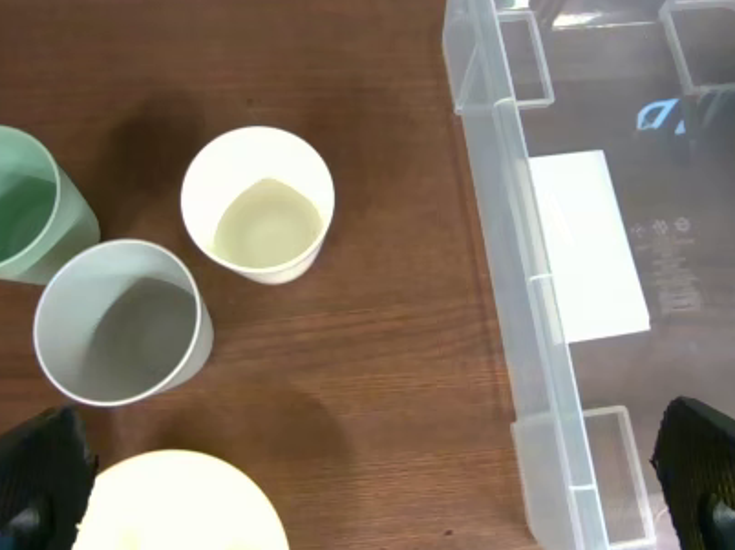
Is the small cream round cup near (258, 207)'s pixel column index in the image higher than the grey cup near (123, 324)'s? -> yes
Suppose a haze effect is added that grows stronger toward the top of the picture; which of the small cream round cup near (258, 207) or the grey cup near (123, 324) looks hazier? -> the small cream round cup
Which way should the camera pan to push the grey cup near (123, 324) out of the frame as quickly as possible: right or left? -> right
